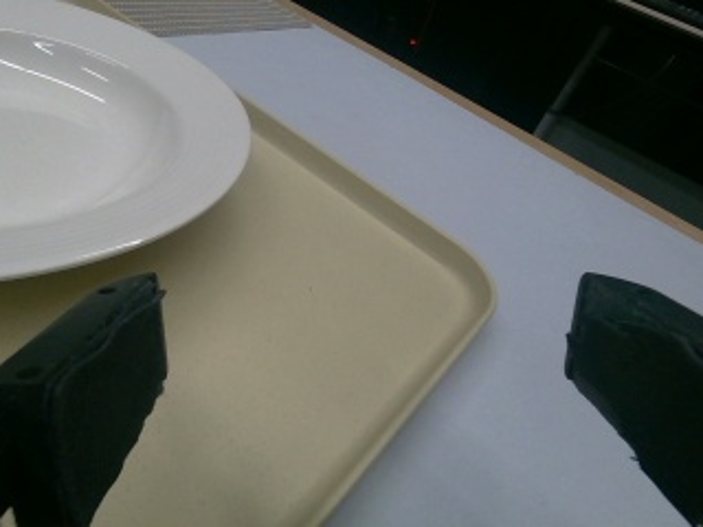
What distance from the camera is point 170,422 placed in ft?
0.45

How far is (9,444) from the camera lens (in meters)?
0.06

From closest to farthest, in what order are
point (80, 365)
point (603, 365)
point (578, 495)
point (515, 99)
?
1. point (80, 365)
2. point (603, 365)
3. point (578, 495)
4. point (515, 99)

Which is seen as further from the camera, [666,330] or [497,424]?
[497,424]

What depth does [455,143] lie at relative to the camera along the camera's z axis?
1.227 ft

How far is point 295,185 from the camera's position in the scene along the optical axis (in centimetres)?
25.2

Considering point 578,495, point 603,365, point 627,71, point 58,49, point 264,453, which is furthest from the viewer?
point 627,71

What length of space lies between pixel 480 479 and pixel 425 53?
1.89m

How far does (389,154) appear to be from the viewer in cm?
32.3

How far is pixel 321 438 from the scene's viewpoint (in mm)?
151

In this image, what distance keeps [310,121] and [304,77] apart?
7.8cm

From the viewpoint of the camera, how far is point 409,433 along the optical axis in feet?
0.54

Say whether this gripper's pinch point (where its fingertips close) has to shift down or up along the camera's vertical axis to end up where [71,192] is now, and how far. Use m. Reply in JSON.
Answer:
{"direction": "up", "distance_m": 0.036}

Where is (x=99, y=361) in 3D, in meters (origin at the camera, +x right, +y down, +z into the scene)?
(-0.035, 0.014, 0.065)

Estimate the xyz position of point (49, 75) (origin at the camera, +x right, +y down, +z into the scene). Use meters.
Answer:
(-0.151, -0.094, 0.230)

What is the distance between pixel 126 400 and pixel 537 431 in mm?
161

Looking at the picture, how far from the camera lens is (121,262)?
0.18m

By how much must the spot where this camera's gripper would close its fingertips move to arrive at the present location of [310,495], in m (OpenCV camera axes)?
(-0.015, 0.060, 0.023)

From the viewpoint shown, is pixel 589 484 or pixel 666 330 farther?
pixel 589 484

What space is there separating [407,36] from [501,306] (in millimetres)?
1844

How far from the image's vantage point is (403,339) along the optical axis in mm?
195

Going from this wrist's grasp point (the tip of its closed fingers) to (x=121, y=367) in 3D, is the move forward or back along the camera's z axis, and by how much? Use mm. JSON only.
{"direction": "back", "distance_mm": 41}

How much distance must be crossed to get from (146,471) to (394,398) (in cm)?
8.4

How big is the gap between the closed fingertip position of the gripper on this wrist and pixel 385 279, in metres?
0.11

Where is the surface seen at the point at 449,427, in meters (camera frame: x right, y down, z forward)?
(0.035, 0.059, 0.173)

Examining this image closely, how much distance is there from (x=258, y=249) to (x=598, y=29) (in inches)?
63.49
